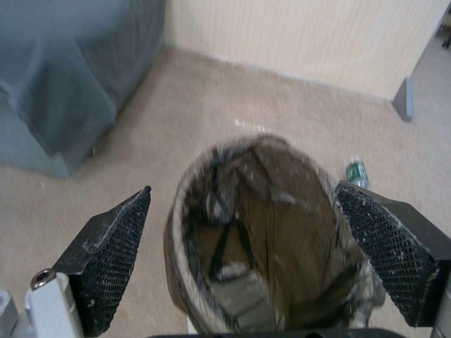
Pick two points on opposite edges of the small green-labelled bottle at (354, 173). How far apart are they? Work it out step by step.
Physical span ≈ 6.0 cm
Opposite edges: (346, 176), (366, 171)
Span in pixels = √((366 − 346)² + (176 − 171)²) = 21 px
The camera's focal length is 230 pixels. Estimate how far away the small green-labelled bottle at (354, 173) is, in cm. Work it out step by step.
Distance from the camera = focal length × physical span / span in pixels = 230 × 6.0 / 21 = 65.7 cm
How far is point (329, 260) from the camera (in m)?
0.354
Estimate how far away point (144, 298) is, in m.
0.453
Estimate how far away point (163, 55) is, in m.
1.035
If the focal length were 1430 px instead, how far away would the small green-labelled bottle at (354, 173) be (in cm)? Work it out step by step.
Distance from the camera = focal length × physical span / span in pixels = 1430 × 6.0 / 21 = 408.6 cm
